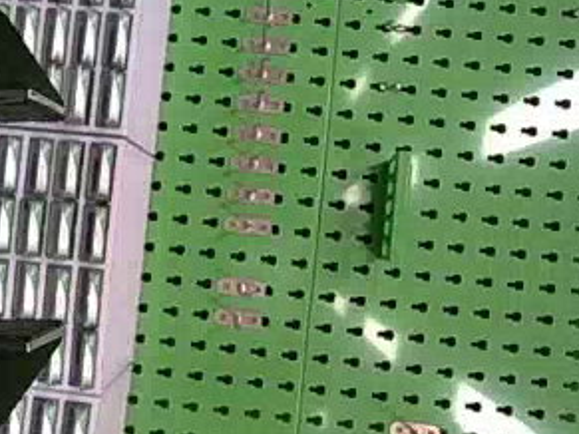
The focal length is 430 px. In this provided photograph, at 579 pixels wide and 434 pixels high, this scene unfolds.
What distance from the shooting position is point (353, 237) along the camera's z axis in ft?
2.313

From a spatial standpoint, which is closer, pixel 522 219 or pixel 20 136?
pixel 20 136

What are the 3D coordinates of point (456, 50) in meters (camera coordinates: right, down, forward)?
(0.270, -0.272, 0.729)

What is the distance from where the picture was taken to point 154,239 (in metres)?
0.684

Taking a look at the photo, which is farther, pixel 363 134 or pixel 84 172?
pixel 363 134

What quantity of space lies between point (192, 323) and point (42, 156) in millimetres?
338

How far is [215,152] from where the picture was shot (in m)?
0.697

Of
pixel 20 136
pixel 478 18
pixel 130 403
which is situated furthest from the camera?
pixel 478 18

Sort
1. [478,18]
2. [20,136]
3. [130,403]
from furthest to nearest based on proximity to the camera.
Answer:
[478,18] → [130,403] → [20,136]

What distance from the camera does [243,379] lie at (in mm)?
685

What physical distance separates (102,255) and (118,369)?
193 mm

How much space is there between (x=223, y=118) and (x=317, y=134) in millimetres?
155

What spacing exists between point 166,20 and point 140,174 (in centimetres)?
26.1

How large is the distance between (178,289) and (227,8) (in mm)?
472

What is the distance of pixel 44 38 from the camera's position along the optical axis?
53.7 centimetres

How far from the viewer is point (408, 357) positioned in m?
0.704

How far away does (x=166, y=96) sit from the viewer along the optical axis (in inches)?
27.87

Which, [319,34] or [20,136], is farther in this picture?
[319,34]

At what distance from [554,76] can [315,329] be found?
56.4 cm

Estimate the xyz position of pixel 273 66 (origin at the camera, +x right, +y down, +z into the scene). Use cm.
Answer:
(-2.8, -24.8, 70.9)

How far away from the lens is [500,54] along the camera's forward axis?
28.88 inches

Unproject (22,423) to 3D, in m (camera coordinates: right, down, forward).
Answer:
(-0.338, 0.261, 0.507)

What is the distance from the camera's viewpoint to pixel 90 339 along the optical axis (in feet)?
1.717
